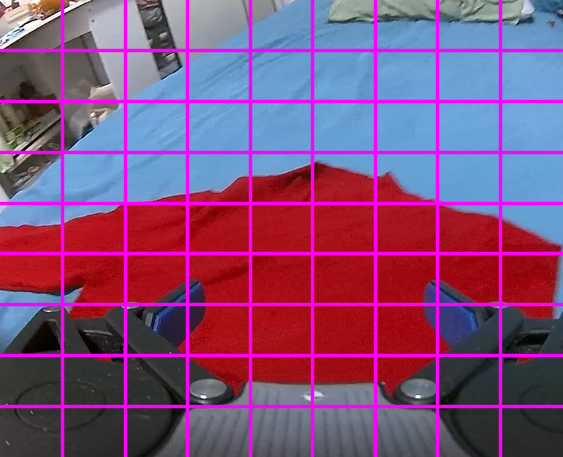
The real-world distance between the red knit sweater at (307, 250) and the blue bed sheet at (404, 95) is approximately 36.5 cm.
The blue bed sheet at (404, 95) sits 54.1 cm from the camera.
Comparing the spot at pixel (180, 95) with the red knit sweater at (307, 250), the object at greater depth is the spot at pixel (180, 95).
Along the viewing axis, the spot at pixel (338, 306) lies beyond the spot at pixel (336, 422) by 22.6 cm.
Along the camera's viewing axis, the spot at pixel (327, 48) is 80.6 cm out.
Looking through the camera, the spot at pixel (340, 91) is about 59.8 cm away.
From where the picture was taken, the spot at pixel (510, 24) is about 74.4 cm away.
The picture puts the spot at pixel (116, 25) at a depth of 81.9 cm.
